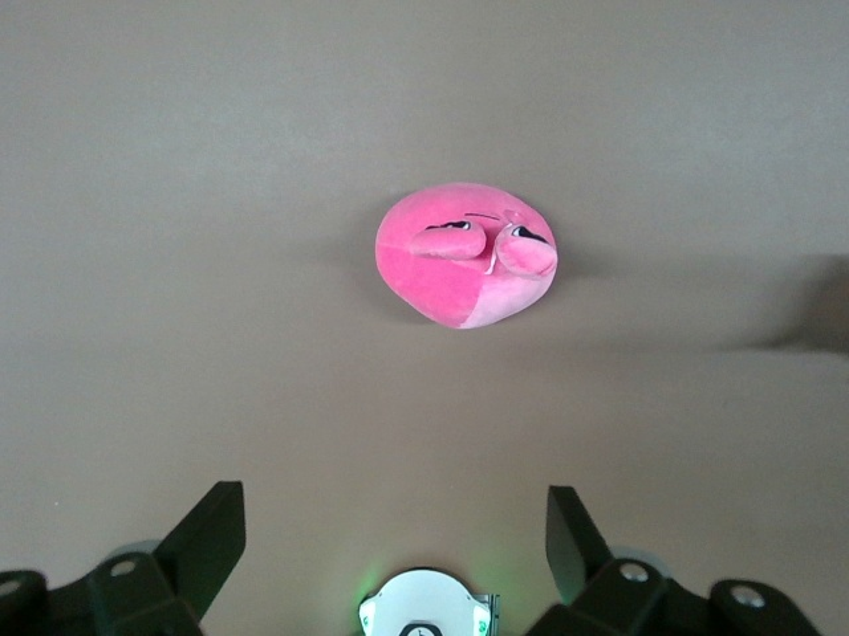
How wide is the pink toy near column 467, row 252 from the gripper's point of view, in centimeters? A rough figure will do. To fit around the pink toy near column 467, row 252, the fingers should spread 18 centimeters.
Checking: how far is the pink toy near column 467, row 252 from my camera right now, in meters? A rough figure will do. The range from the camera to the pink toy near column 467, row 252 is 0.42 meters.
